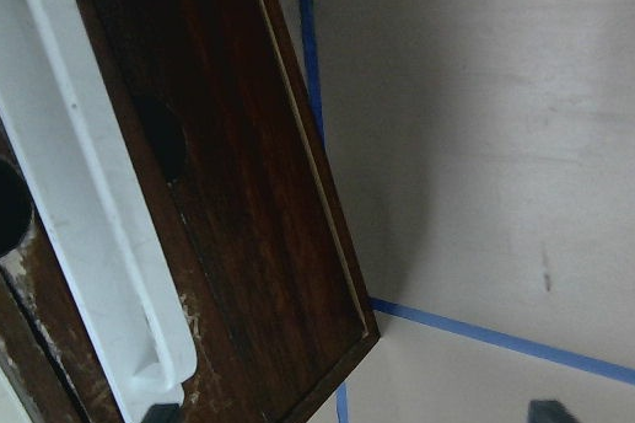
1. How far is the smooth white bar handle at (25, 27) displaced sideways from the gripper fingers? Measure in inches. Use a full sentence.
Relative to the jaws, the side-to-side position of the smooth white bar handle at (25, 27) is 4.2 inches left.
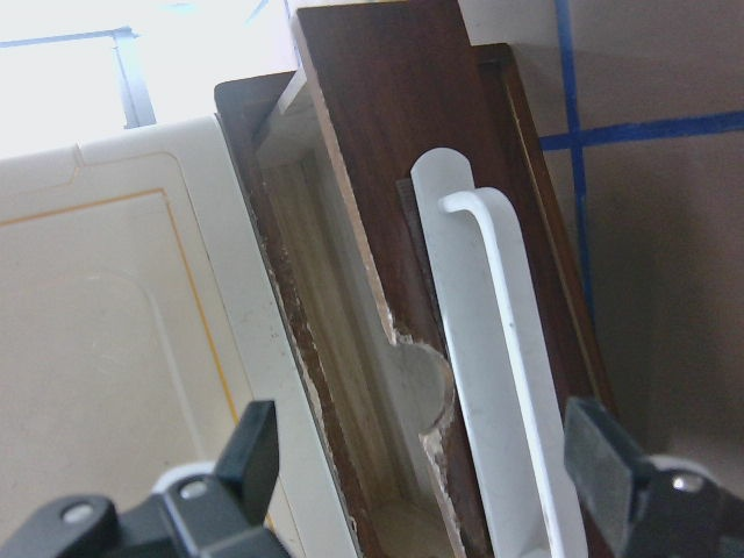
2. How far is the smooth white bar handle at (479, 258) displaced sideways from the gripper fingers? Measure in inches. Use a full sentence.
Relative to the jaws, the side-to-side position of the smooth white bar handle at (479, 258) is 1.1 inches right.
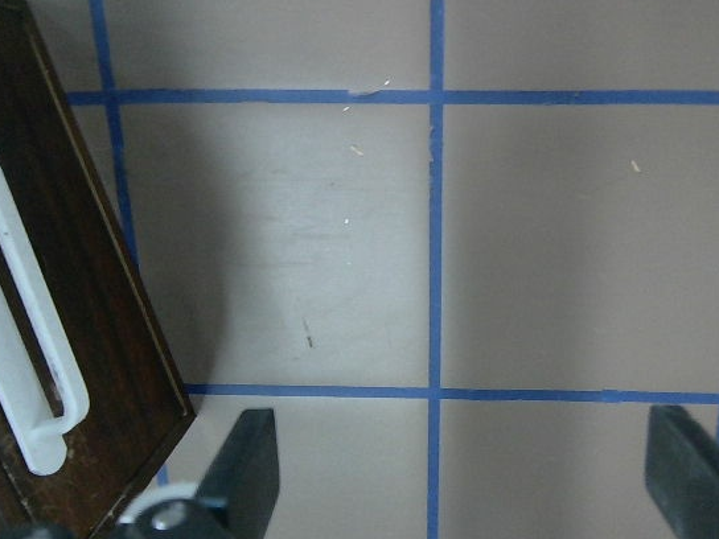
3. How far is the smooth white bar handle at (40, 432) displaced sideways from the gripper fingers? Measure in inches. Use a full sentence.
Relative to the jaws, the side-to-side position of the smooth white bar handle at (40, 432) is 8.6 inches left.
